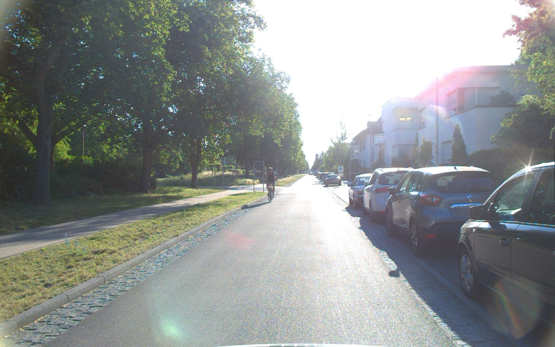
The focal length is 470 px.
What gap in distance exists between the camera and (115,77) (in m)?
21.3

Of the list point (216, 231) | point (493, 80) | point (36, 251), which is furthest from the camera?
point (493, 80)

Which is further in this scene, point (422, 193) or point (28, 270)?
point (422, 193)

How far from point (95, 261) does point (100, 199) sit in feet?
39.9

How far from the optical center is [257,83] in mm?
32147

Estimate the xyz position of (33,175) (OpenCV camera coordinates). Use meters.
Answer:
(-9.00, 0.18, 16.93)

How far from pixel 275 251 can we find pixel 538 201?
534cm

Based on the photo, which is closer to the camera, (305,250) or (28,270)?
(28,270)

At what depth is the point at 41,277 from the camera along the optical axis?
21.3ft

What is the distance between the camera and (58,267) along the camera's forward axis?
7247mm

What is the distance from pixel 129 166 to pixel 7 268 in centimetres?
1888

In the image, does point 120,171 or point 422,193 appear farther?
point 120,171

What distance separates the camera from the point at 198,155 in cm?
3520

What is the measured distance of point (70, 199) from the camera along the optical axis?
713 inches

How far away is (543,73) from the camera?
11279mm

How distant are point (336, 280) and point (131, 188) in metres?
20.7

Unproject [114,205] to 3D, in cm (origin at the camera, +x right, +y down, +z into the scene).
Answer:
(-621, 122, 1731)

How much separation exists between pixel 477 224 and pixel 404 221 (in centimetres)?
414

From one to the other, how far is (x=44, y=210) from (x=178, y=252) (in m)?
7.36

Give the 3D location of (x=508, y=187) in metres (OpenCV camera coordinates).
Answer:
(2.43, 0.17, 5.00)

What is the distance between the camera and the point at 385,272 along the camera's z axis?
22.9 feet

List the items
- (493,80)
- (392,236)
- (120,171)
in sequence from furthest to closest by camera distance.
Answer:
(493,80)
(120,171)
(392,236)

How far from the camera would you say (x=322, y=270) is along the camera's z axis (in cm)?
712
